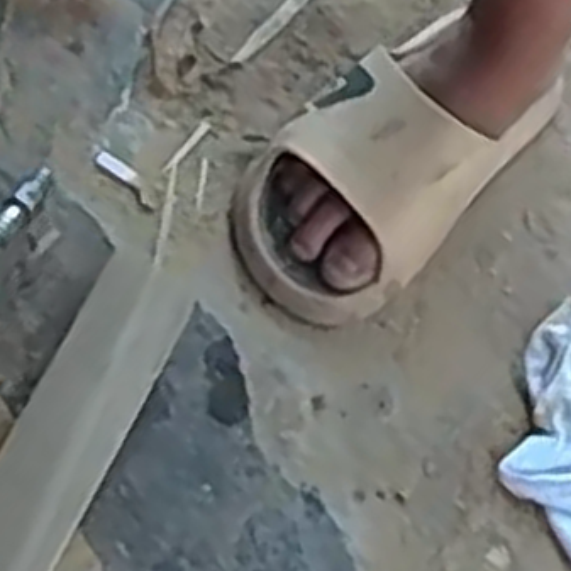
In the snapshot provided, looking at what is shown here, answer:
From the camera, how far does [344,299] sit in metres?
0.722

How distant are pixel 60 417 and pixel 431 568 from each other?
0.214 meters

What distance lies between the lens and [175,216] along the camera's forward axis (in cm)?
72.0

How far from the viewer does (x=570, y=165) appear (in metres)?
0.809

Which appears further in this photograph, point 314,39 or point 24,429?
point 314,39

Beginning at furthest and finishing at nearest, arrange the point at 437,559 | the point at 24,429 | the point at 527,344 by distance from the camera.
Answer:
the point at 527,344 > the point at 437,559 > the point at 24,429

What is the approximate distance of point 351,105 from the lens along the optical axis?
72.5 cm

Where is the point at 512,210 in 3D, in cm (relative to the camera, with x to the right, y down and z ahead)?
(14.0, -4.6, 77.7)

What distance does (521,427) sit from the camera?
27.97 inches

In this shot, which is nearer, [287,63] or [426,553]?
[426,553]

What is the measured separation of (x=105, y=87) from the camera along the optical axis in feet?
2.406

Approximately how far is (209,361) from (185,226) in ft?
0.315

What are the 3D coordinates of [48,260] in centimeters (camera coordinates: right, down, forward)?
(-12.5, -1.3, 66.5)

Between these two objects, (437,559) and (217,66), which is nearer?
(437,559)

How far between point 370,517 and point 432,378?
0.318 ft

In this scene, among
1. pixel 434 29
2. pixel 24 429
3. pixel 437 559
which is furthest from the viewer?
pixel 434 29

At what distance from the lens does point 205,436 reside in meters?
0.639

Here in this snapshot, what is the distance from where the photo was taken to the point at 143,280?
2.105 ft

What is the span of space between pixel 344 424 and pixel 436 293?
11.3 cm

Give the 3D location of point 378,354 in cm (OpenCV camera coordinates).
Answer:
(5.3, 4.0, 71.6)

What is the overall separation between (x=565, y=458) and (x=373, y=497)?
115 mm

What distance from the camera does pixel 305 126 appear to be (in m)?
0.725

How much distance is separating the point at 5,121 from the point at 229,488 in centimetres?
25.0
